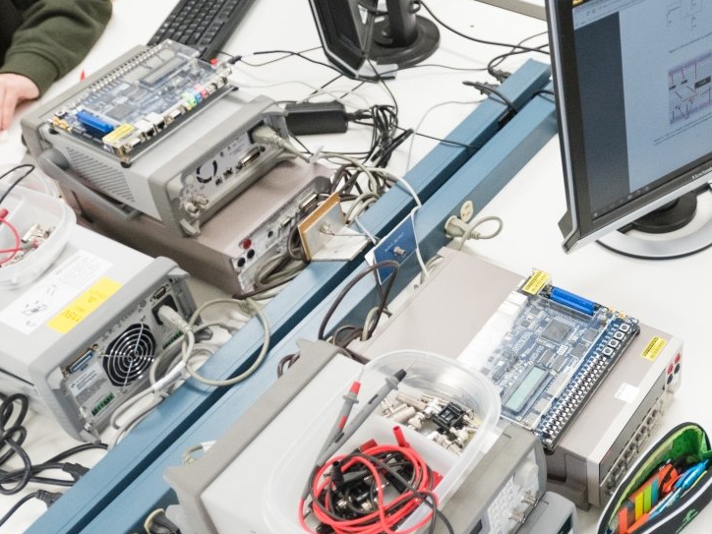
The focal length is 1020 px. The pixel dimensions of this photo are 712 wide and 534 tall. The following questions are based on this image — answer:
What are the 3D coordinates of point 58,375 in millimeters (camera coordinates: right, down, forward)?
(-341, 133, 1321)

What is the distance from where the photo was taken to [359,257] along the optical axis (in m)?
1.59

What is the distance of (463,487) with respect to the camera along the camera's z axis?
0.96 m

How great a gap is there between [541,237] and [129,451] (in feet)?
2.22

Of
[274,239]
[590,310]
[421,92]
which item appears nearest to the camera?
[590,310]

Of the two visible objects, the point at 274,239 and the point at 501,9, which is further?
the point at 501,9

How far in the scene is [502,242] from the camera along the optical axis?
1.61 metres

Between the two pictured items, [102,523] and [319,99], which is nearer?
[102,523]

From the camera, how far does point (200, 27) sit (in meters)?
2.17

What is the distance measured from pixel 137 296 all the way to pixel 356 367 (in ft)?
1.29

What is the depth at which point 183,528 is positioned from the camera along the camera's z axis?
1136 mm

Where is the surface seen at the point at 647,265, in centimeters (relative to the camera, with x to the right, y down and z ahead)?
(45, 0, 150)

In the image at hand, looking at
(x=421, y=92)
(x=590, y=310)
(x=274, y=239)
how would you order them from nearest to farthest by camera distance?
(x=590, y=310), (x=274, y=239), (x=421, y=92)

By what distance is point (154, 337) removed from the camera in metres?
1.44

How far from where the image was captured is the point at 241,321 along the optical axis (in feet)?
5.12

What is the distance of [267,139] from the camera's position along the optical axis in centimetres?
161

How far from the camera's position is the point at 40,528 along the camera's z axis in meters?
1.33

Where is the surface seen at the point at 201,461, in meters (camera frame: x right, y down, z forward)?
(-0.15, 0.20, 1.07)

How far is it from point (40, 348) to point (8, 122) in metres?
0.82

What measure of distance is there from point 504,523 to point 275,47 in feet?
4.49

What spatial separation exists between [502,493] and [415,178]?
842mm

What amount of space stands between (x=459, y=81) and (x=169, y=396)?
850 millimetres
